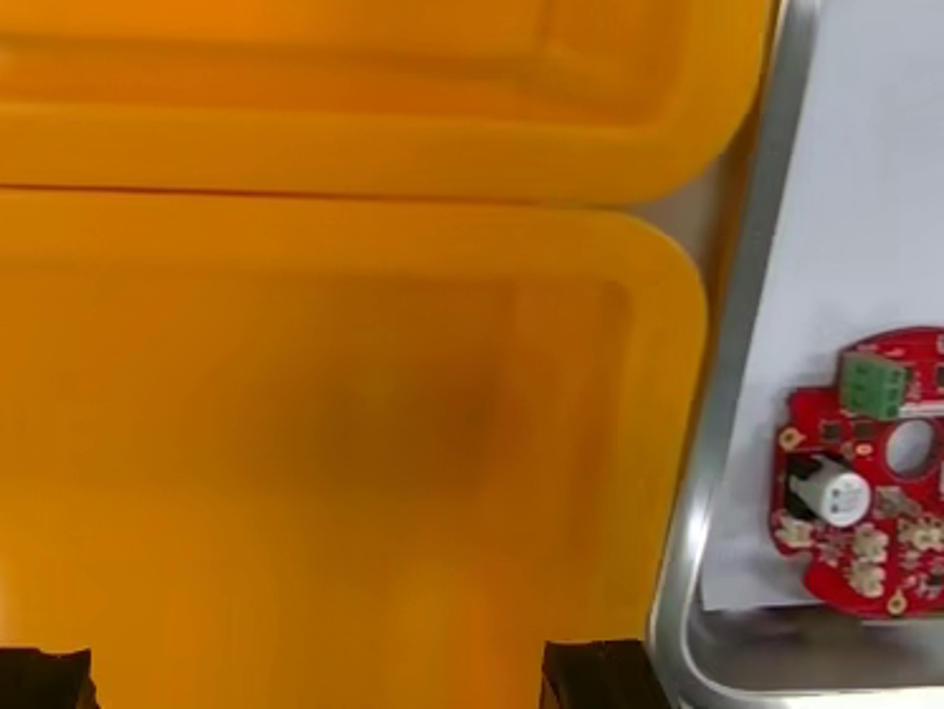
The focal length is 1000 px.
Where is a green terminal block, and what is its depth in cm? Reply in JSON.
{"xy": [861, 383], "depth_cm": 28.4}
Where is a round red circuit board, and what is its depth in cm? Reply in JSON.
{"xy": [892, 414], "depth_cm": 28.6}
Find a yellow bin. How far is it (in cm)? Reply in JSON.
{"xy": [315, 543], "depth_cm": 27.9}
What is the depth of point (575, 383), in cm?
22.7
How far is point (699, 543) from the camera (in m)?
0.273
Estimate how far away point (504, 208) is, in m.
0.192
